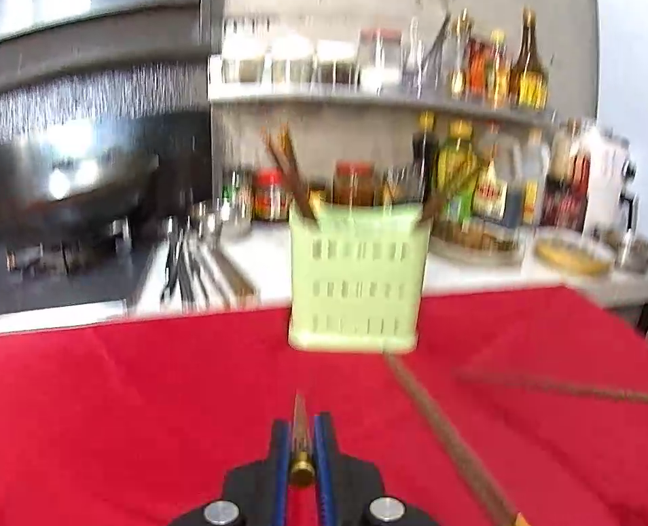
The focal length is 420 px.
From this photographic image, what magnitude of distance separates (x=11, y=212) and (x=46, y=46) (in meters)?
0.449

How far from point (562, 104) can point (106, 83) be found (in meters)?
1.161

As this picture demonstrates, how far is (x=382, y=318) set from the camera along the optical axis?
17.04 inches

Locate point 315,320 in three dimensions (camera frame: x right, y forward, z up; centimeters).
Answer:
(-0.9, 43.5, -6.0)

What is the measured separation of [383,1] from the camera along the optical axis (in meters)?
0.822

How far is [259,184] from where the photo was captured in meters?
0.856

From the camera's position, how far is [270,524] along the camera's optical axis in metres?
0.070

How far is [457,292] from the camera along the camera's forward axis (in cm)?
58.2

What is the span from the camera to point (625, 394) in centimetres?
36.2

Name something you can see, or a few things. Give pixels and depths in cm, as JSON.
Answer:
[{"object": "steel range hood", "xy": [26, 29], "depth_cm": 60.2}]

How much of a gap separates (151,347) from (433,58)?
78.6 cm

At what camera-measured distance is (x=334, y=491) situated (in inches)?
3.21

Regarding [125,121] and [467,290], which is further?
[125,121]

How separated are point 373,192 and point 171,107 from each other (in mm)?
468

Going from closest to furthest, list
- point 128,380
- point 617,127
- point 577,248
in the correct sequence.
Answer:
1. point 128,380
2. point 577,248
3. point 617,127

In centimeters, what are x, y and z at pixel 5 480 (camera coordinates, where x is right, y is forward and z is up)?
(-25.1, 22.4, -16.1)

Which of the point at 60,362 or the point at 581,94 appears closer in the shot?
the point at 60,362

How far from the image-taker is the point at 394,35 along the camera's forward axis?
763 millimetres
